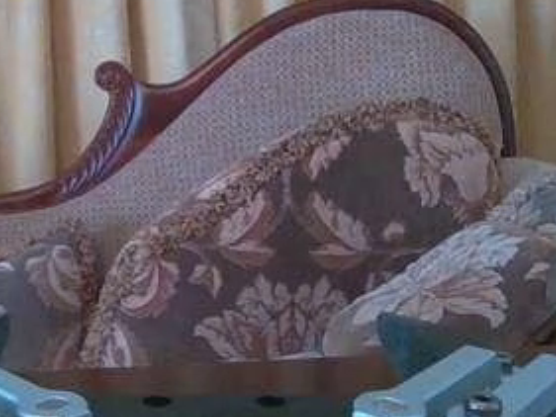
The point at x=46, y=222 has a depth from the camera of 5.1 ft.
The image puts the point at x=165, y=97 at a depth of 5.3 ft.
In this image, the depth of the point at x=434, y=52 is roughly 5.2 ft.
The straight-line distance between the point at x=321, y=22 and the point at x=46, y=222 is 2.3 ft.
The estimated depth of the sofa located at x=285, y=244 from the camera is 4.5 ft.
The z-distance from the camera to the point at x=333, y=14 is 5.2 ft.
